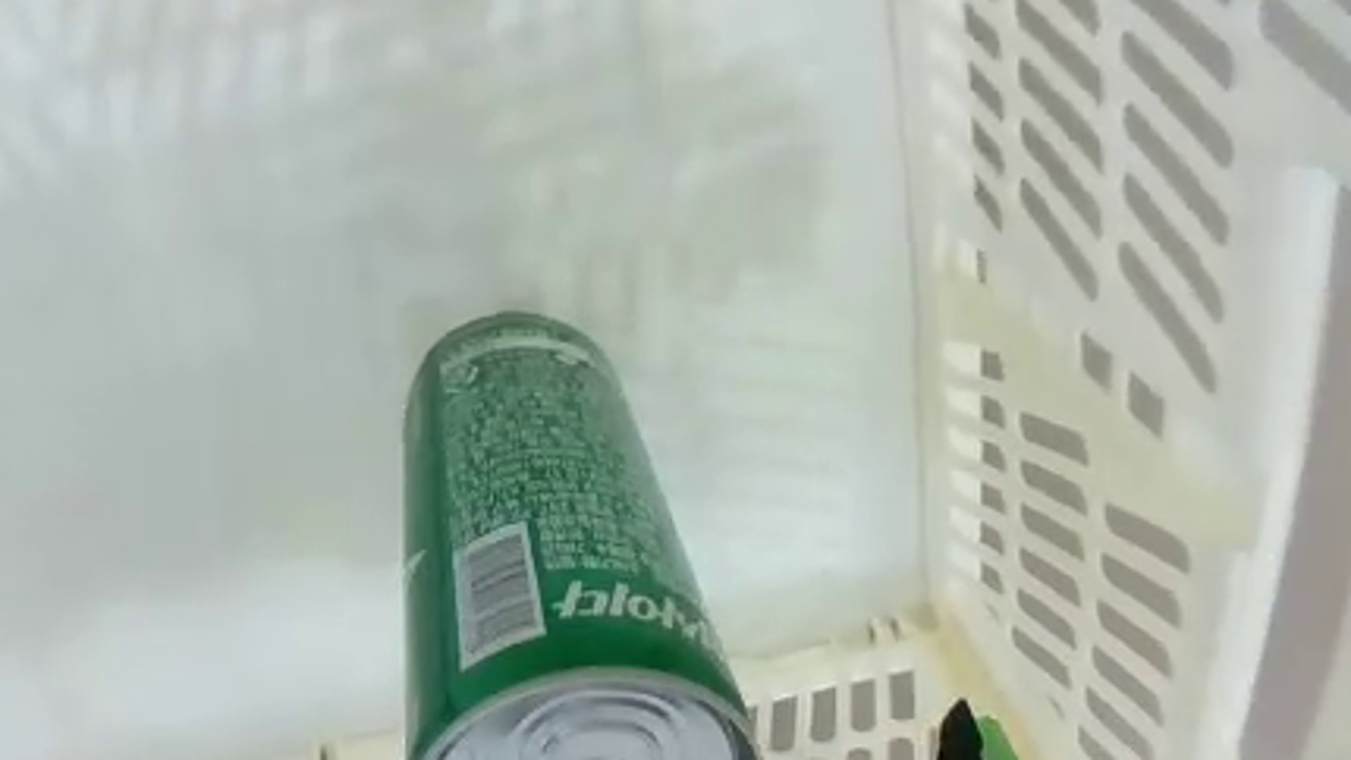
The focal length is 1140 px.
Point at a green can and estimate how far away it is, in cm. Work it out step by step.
Position in the image: (551, 585)
Endpoints: (403, 618), (708, 612)
Size in the image = sqrt((708 - 403)^2 + (618 - 612)^2) = 305 px
True size ≈ 4.9 cm
Distance from the camera = focal length * true size / size in the image = 1140 * 4.9 / 305 = 18.3 cm
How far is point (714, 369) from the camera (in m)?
0.272
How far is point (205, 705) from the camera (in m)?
0.310
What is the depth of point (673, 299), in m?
0.261
